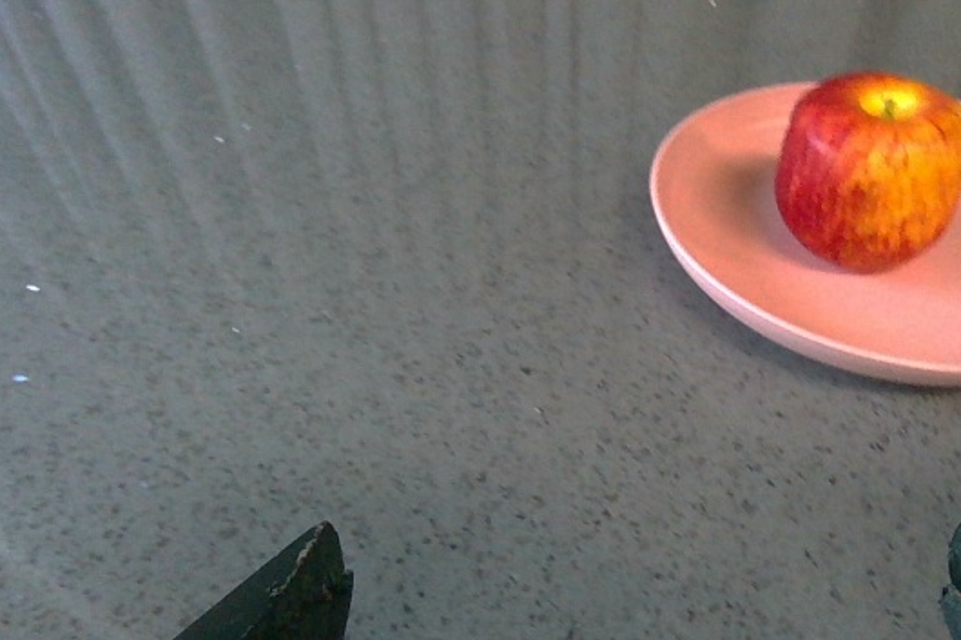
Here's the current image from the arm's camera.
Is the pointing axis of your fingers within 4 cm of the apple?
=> No
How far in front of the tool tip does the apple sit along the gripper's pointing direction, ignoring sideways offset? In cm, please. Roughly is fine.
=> 18
